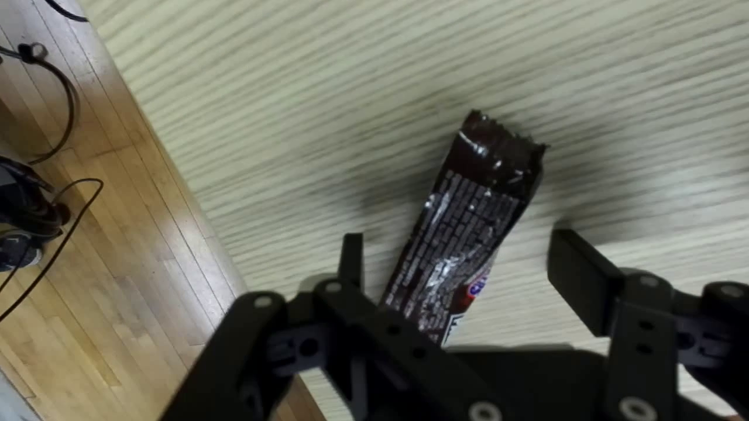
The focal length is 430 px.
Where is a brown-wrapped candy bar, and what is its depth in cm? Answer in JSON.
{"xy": [460, 234], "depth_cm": 14.3}
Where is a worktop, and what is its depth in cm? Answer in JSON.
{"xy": [263, 147], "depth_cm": 16.8}
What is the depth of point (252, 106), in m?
0.161
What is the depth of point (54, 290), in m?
1.341
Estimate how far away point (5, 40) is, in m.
1.002
